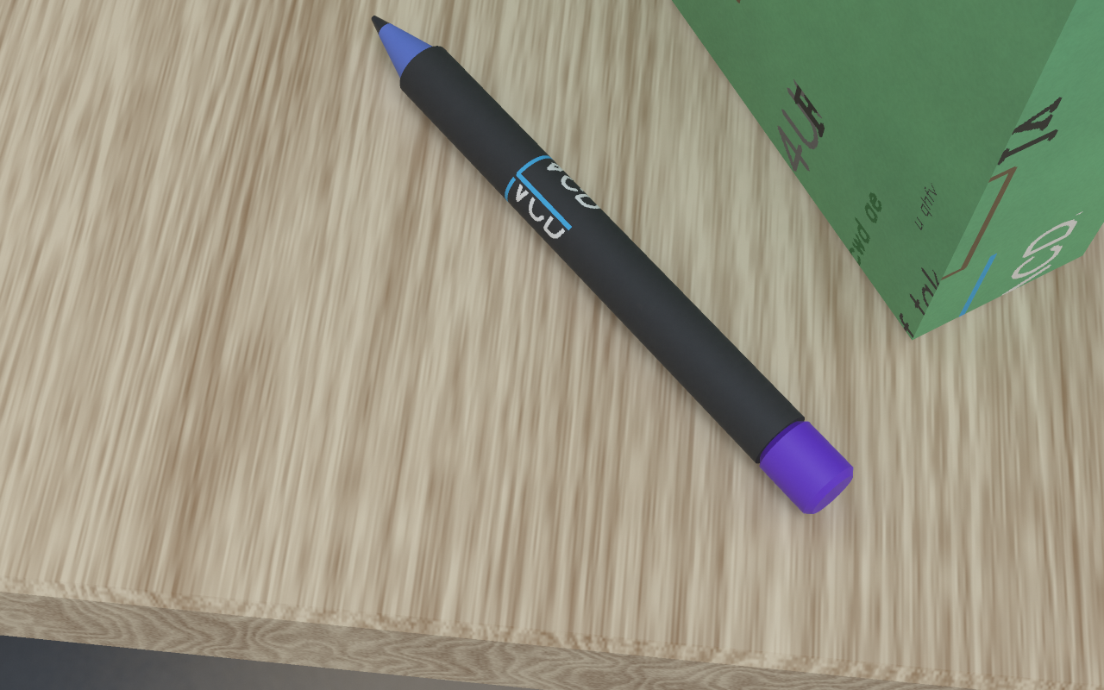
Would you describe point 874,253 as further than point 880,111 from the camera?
Yes

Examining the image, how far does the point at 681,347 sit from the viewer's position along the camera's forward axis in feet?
0.815

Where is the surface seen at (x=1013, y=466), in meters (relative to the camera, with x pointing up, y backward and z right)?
(-0.019, -0.251, 0.073)

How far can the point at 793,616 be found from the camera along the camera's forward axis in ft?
0.784

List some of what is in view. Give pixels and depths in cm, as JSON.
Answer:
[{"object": "pen", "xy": [621, 274], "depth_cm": 25.4}]

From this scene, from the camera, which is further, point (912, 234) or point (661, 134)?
point (661, 134)

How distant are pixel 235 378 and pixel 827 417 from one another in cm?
9.6

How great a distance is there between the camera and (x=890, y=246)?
25.2cm

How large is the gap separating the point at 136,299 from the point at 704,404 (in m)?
0.096

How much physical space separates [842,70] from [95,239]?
127 millimetres

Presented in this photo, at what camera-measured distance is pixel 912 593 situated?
241mm

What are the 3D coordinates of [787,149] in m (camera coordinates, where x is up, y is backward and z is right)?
(0.034, -0.272, 0.041)

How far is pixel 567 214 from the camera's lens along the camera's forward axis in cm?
25.8

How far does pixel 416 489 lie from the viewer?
0.811 ft

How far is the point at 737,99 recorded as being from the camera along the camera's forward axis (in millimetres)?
282

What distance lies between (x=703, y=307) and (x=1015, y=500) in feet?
0.193

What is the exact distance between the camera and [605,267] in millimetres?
255

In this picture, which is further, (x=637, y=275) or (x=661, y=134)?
(x=661, y=134)
